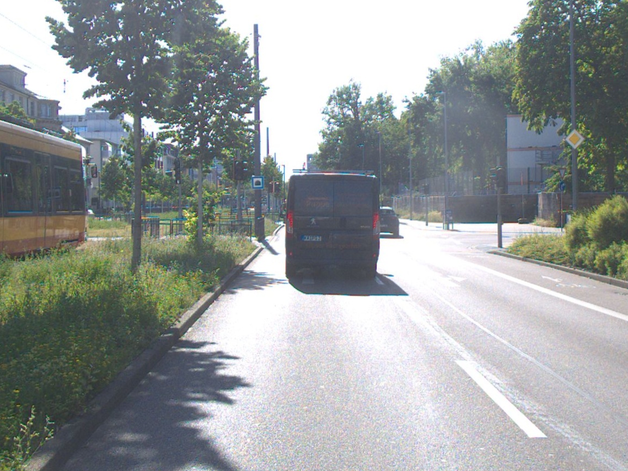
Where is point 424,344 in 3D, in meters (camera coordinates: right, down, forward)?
(1.24, 1.17, 9.88)

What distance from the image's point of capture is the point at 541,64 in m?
28.1

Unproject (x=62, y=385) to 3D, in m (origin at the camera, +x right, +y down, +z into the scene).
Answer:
(-1.79, 1.02, 6.35)

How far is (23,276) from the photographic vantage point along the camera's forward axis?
568 inches

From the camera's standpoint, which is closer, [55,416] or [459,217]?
[55,416]

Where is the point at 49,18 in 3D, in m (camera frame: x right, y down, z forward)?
(-4.86, -3.81, 16.14)

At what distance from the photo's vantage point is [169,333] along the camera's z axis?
9.86 m

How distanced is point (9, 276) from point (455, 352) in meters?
8.02

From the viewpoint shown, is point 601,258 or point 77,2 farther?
point 601,258

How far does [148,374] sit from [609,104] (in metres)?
21.8

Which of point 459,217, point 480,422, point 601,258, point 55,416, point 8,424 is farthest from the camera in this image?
point 459,217

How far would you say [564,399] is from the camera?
710 centimetres

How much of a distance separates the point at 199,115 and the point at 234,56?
6.39 ft

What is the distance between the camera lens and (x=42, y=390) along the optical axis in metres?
5.98

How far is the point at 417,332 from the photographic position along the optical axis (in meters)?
10.9

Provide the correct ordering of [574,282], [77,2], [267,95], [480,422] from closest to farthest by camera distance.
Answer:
[480,422] < [77,2] < [574,282] < [267,95]

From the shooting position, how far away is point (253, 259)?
24.4 meters

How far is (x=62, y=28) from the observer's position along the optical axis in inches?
632

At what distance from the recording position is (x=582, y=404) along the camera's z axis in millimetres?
6919

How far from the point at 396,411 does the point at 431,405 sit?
0.27 metres

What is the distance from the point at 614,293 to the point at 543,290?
1299mm

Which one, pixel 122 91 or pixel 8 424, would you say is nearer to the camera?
pixel 8 424

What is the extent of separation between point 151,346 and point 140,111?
752 cm
